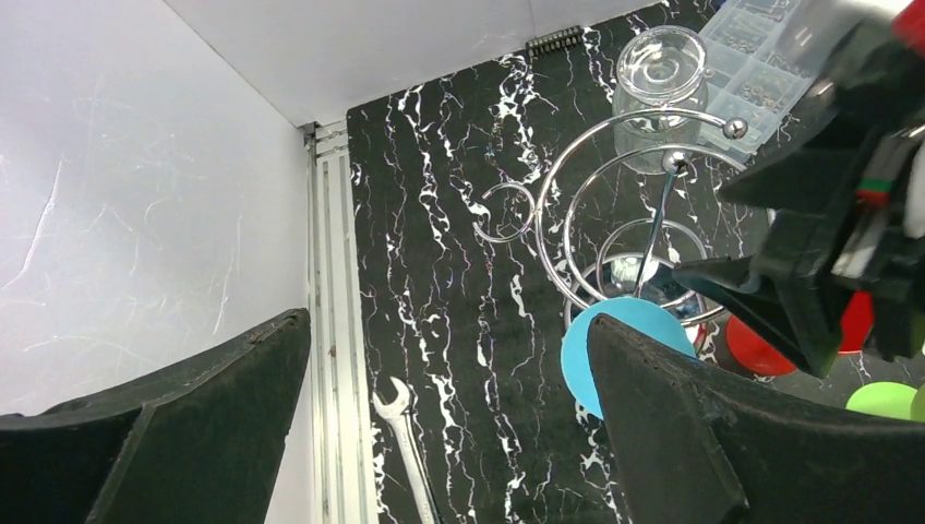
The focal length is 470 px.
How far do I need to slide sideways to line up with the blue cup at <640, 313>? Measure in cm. Right: 11.4 cm
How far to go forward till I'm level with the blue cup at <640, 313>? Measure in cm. About 7.7 cm
